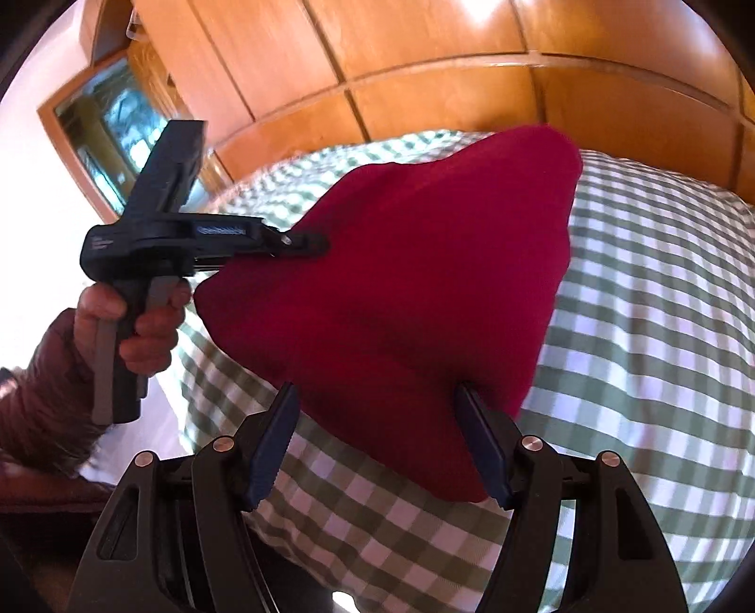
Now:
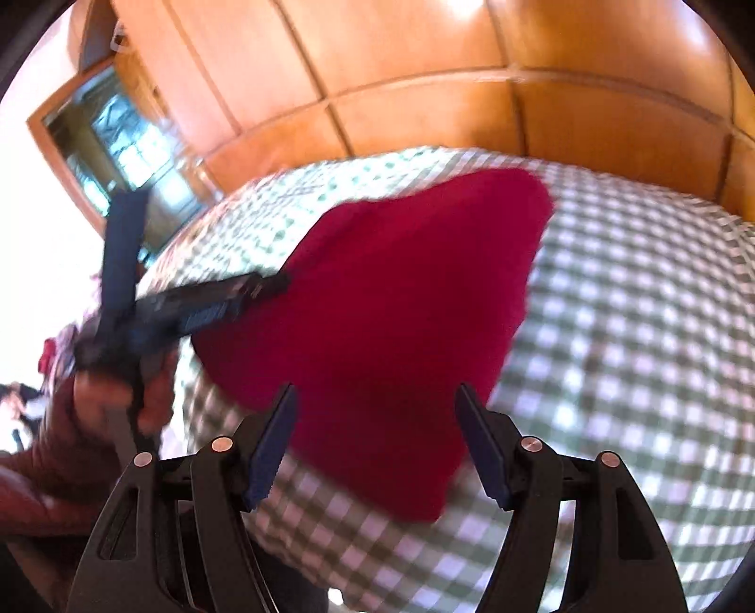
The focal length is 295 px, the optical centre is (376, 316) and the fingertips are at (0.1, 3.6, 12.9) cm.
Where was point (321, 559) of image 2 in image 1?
[333, 555]
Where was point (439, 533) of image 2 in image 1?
[487, 517]
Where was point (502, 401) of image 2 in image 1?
[551, 358]
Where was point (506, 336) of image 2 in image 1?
[548, 291]
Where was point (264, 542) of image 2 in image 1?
[266, 535]
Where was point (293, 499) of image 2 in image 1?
[302, 485]
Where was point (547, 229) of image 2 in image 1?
[576, 193]
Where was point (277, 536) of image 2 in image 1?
[281, 527]
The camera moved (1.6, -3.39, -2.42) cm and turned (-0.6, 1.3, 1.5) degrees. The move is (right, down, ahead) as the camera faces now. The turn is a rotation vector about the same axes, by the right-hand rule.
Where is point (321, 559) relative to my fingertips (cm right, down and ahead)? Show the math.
In image 1: (333, 555)
Lens distortion: too large to triangulate
Depth by eye ≈ 16.2 cm
Right of the camera ≈ -4.1 cm
Down from the camera ≈ 18.2 cm
Offset = (right, down, depth) − fingertips = (-4.1, 18.2, 16.2) − (0.1, 3.6, 12.9) = (-4.2, 14.6, 3.3) cm
Between the fingers? no
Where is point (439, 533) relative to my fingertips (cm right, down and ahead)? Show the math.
In image 1: (487, 517)
Lens distortion: too large to triangulate
Depth by eye ≈ 15.0 cm
Right of the camera ≈ 4.1 cm
Down from the camera ≈ 14.1 cm
Offset = (right, down, depth) − fingertips = (4.1, 14.1, 15.0) − (0.1, 3.6, 12.9) = (4.0, 10.5, 2.1) cm
Between the fingers? no
